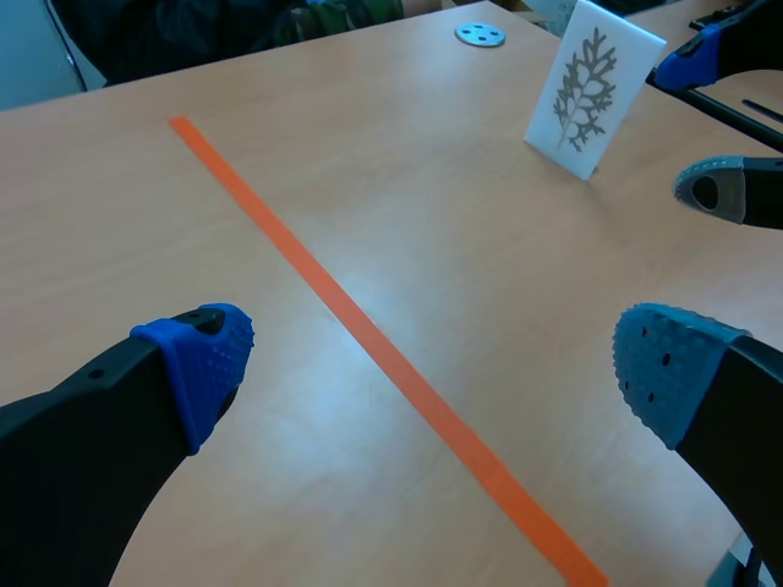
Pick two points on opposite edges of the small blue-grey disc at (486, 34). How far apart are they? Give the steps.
Actual span ≈ 7.0 cm
Opposite edges: (455, 34), (504, 34)
Apparent span = 504 − 455 = 49 px
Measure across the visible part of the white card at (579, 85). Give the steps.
Actual span ≈ 8.5 cm
Opposite edges: (549, 69), (628, 111)
Apparent span = √((628 − 549)² + (111 − 69)²) = 89 px
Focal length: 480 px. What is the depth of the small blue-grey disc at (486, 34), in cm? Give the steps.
Depth = focal length × actual span ÷ apparent span = 480 × 7.0 ÷ 49 = 68.6 cm
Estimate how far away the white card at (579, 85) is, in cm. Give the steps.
Depth = focal length × actual span ÷ apparent span = 480 × 8.5 ÷ 89 = 45.8 cm
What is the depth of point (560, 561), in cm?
27.5
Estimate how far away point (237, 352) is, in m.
0.108
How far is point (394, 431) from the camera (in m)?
0.312
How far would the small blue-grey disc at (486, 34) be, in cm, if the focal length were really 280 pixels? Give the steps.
Depth = focal length × actual span ÷ apparent span = 280 × 7.0 ÷ 49 = 40.0 cm
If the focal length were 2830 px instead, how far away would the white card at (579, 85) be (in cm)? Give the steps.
Depth = focal length × actual span ÷ apparent span = 2830 × 8.5 ÷ 89 = 270.3 cm
